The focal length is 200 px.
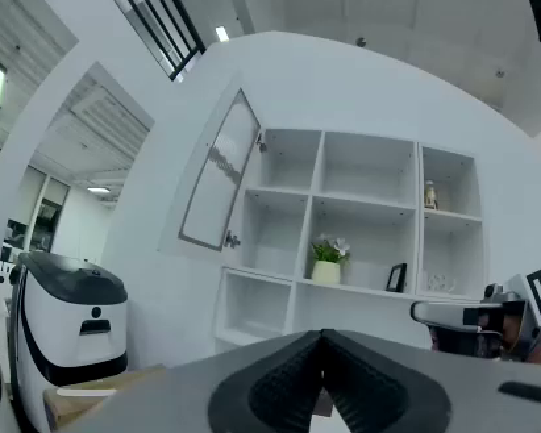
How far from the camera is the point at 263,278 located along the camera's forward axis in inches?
26.54

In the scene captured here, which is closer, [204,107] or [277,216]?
[277,216]

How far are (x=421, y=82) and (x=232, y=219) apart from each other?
164.6 centimetres

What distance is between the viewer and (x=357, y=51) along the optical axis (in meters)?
1.357

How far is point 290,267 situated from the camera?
89.3 centimetres

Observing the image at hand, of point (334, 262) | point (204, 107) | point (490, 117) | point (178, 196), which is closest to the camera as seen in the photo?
point (178, 196)

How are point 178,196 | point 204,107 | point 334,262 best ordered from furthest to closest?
1. point 204,107
2. point 334,262
3. point 178,196

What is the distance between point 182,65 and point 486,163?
3006 mm

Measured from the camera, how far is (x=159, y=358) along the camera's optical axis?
0.961 m

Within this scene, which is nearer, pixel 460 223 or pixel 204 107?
pixel 460 223

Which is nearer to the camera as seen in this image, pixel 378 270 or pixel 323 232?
pixel 378 270

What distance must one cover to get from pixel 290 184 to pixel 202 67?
6.230 ft

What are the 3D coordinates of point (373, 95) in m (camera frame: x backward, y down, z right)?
(-1.126, -0.851, 0.659)

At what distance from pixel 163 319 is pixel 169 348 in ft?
0.537

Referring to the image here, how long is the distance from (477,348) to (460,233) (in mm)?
737

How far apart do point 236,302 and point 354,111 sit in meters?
1.278

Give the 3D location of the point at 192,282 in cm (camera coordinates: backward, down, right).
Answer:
(-105.2, 34.9, -43.0)

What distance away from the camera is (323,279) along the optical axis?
68.3cm

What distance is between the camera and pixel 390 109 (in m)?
1.050

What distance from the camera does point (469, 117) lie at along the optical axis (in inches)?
33.88

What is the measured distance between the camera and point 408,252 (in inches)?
23.59

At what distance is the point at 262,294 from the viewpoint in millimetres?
891

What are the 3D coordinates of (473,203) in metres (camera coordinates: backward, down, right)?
(-0.544, -0.068, 0.805)
